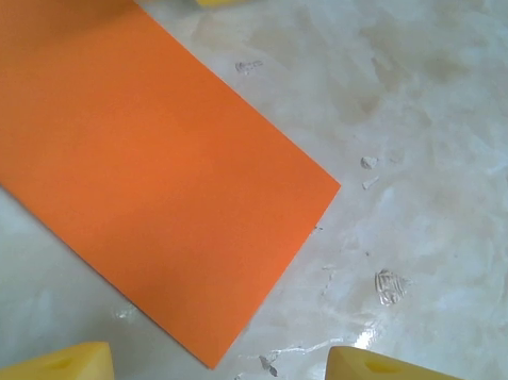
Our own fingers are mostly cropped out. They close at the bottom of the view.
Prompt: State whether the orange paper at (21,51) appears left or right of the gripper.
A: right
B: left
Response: B

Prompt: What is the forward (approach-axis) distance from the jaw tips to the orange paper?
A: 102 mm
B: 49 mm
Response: A

